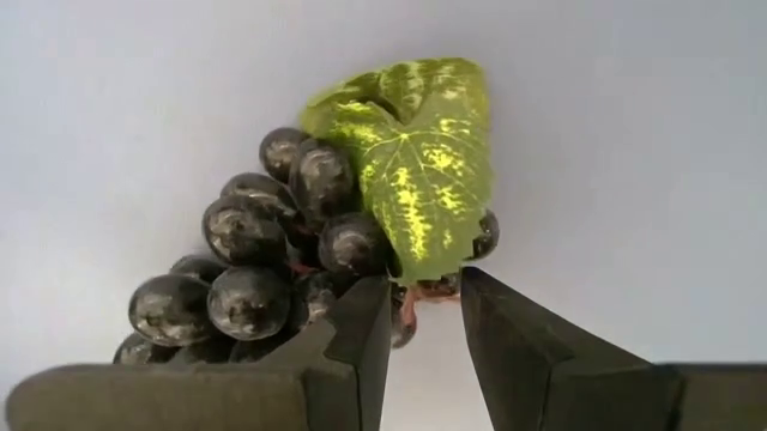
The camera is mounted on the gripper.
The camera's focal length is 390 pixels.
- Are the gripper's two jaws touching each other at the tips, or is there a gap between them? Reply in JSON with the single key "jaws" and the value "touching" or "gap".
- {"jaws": "gap"}
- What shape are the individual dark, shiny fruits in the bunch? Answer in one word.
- Oval
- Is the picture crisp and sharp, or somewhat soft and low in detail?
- Somewhat soft, low in detail
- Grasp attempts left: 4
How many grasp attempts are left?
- 4 grasp attempts
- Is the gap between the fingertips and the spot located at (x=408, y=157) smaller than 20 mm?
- no
